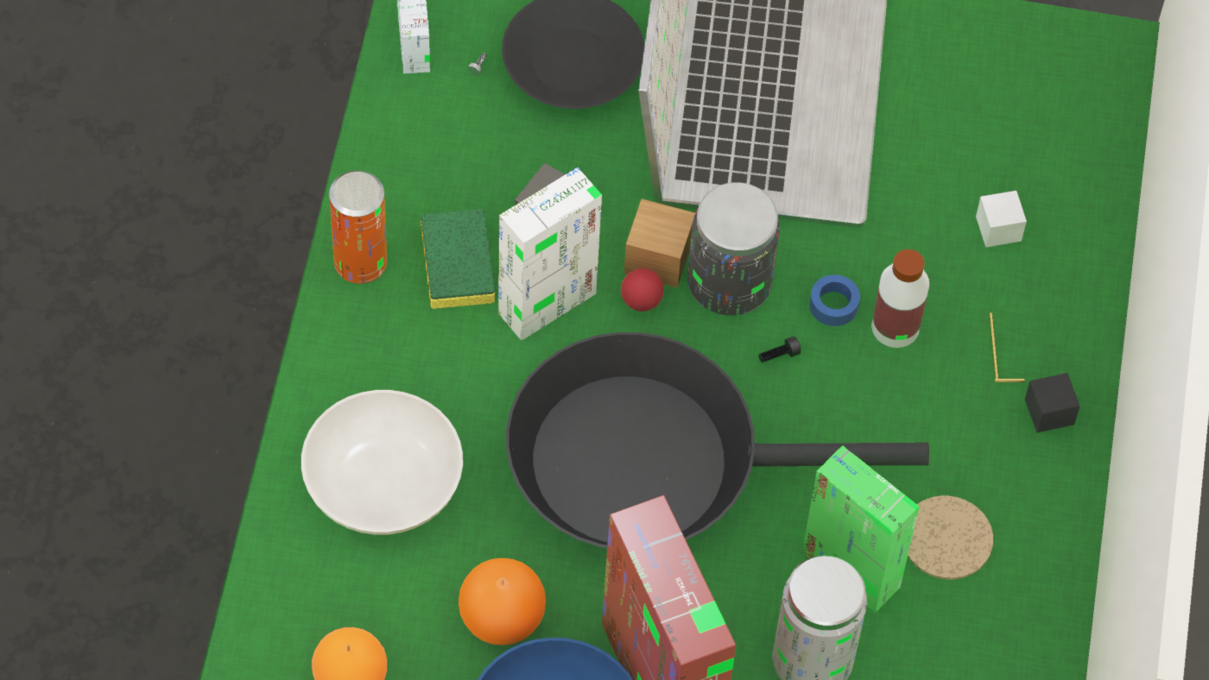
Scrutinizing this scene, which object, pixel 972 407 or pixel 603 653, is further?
pixel 972 407

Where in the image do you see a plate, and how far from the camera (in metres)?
(572, 52), 3.567 metres

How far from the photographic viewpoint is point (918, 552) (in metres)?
3.29

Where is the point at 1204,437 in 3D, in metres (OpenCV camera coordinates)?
(0.486, 0.079, 2.773)

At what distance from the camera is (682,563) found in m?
3.02

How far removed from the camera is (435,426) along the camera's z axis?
331.4 cm

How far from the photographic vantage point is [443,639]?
3227 millimetres

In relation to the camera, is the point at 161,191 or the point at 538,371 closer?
the point at 538,371

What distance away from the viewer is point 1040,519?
3.31 m

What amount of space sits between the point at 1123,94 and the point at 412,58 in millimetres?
741

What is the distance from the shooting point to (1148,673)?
2729 millimetres

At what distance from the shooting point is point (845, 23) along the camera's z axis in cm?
358.7

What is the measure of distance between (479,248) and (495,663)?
18.41 inches

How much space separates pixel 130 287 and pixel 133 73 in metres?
0.33

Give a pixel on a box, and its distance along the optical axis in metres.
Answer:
(414,35), 3.495 metres

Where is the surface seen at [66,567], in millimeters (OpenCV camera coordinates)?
(-648, 274, 4126)

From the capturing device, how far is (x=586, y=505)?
3.30 m

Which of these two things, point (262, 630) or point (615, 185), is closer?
point (262, 630)

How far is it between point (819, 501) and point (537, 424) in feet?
1.03
